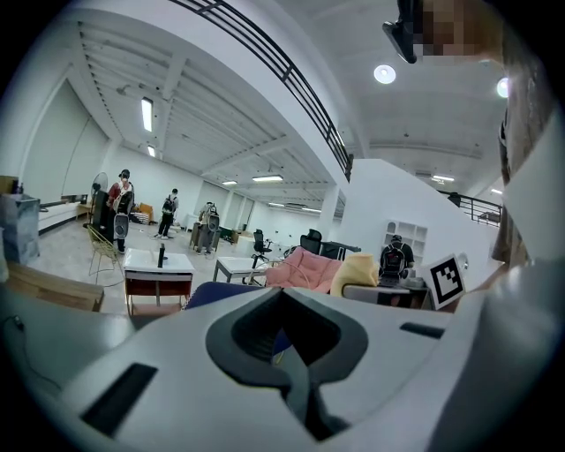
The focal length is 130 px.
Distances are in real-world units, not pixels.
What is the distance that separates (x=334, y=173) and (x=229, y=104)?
7.850 feet

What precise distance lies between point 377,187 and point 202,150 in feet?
17.022

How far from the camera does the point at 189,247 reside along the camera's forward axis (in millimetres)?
3758

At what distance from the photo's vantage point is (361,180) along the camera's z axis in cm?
353.2

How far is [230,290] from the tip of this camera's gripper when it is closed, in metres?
0.422

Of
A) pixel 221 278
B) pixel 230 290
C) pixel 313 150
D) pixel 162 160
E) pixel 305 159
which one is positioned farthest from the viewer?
pixel 162 160

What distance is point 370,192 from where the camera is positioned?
3.288 metres

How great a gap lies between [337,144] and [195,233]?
502.8cm

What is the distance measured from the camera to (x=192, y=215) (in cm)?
527.7

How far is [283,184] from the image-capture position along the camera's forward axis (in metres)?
4.621

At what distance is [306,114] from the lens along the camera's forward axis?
168.2 centimetres

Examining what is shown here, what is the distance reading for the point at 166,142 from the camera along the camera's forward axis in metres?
2.902

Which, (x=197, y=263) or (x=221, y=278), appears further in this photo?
(x=197, y=263)

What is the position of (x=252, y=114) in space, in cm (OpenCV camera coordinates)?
(-44.2, -174.1, 175.5)

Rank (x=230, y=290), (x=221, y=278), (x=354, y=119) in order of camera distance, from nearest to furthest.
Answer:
1. (x=230, y=290)
2. (x=221, y=278)
3. (x=354, y=119)

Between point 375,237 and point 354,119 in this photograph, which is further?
point 354,119

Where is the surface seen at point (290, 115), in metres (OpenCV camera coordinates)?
(0.124, -1.417, 1.462)

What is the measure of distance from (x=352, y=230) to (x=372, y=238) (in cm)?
55.9

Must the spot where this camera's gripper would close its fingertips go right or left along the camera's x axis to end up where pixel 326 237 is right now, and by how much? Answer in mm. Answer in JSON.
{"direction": "right", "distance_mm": 1050}

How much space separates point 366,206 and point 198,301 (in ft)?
13.106

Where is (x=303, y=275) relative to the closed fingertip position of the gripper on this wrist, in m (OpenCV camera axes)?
(0.274, 0.610, 1.461)

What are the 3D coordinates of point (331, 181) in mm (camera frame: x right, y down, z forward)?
(1174, -955, 2874)

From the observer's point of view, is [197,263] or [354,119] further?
[354,119]

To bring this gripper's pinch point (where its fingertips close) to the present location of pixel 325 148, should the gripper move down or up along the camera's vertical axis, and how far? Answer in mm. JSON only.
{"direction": "up", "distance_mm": 1451}

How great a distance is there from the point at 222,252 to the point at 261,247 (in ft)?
4.911

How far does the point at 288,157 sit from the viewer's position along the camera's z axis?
288.9 cm

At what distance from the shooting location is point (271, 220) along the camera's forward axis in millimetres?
6678
